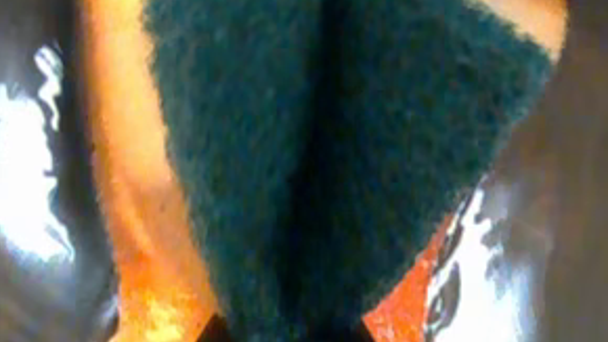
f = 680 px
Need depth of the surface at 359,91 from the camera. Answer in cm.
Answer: 7.2 cm.
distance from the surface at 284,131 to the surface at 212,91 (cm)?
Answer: 0.9 cm.
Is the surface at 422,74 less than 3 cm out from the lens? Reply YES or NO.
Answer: NO.
